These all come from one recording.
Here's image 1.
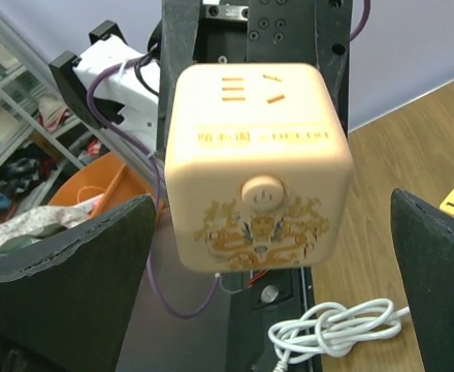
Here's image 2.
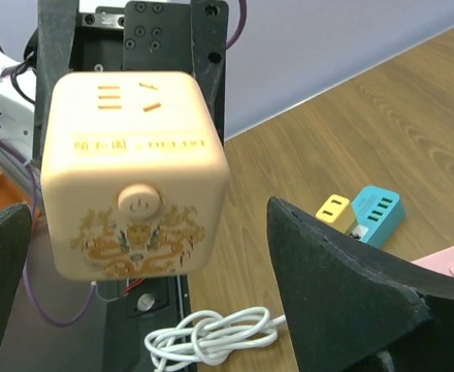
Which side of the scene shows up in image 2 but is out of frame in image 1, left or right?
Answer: right
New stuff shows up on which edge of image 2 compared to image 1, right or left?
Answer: right
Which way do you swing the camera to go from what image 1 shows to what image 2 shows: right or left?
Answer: right
